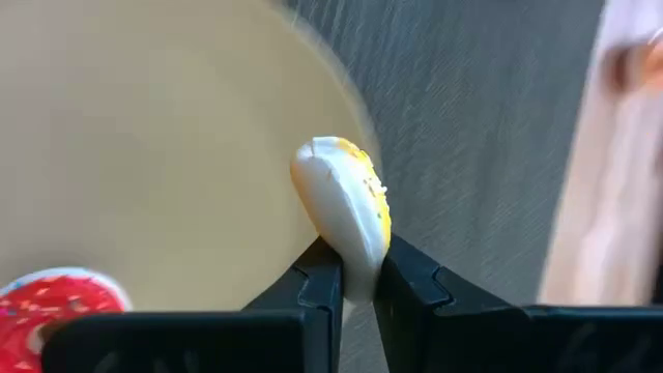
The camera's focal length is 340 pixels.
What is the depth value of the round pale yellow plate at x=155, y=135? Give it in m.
The depth is 0.145 meters.
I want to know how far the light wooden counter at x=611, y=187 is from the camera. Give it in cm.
I'd estimate 30.9 centimeters.
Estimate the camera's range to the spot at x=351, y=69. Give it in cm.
Approximately 18.9 centimeters.
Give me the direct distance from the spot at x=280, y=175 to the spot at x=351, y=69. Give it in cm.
About 7.3 centimeters.
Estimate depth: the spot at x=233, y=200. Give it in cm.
16.2 centimeters from the camera.
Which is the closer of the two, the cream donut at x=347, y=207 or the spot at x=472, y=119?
The nearer one is the cream donut at x=347, y=207.
